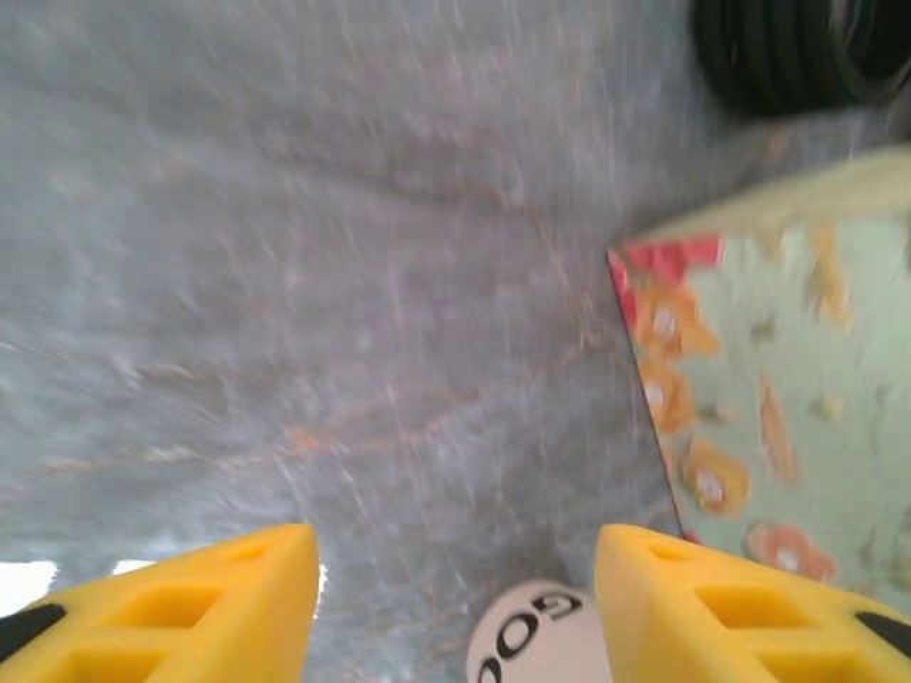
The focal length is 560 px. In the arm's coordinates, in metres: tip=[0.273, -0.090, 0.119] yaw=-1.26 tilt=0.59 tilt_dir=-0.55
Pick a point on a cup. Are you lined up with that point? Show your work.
Cup: pixel (538, 633)
Where the gripper would land: (311, 420)
Error right in the picture ~ 0.072 m
Error up in the picture ~ -0.081 m
Picture right, in the arm's axes = (cos(yaw), sin(yaw)) = (cos(-1.26), sin(-1.26)) = (0.306, -0.952)
Picture up, in the arm's axes = (-sin(yaw), cos(yaw)) = (0.952, 0.306)
Move = error right * picture right + error up * picture up = 0.072 * (0.306, -0.952) + (-0.081) * (0.952, 0.306) = (-0.055, -0.093) m
Goal = tip + move = (0.273, -0.090) + (-0.055, -0.093) = (0.218, -0.183) m
Length of the move = sqrt((-0.055)**2 + (-0.093)**2) = 0.108 m
Lined up (within 0.02 m)? 0.108 >= 0.02, so no
